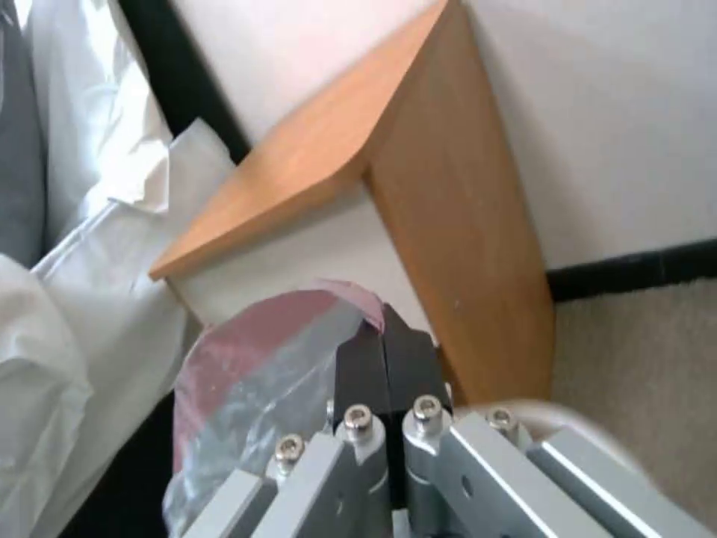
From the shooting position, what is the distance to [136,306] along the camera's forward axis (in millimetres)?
530

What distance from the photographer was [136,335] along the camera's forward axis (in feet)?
1.720

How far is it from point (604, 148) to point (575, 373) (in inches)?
9.83

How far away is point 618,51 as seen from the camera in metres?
0.432

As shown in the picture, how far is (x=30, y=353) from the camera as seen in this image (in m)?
0.374

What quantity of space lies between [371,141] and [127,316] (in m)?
0.444

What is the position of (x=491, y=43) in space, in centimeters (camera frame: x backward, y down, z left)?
(-48.3, -22.8, -17.7)

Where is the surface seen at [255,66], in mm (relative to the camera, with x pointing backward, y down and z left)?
(-661, -279, 190)

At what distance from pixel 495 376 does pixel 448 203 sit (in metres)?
0.156

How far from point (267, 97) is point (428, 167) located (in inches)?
18.11

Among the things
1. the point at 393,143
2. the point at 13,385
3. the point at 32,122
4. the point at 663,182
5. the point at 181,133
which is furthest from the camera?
the point at 181,133

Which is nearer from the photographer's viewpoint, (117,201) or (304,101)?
(117,201)

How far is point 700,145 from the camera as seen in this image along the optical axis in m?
0.444

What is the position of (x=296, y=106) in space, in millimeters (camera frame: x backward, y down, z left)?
(-670, -227, 116)

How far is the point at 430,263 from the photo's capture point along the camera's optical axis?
0.317 m

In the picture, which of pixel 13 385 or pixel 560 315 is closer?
pixel 13 385

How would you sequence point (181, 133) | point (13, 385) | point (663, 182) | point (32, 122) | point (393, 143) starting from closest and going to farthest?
point (393, 143)
point (13, 385)
point (663, 182)
point (32, 122)
point (181, 133)

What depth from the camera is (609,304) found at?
1.892 feet

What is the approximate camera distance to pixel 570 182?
0.533 m

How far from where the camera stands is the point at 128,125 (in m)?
0.606

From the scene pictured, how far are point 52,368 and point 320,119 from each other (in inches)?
14.36

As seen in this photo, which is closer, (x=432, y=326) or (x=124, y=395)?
(x=432, y=326)
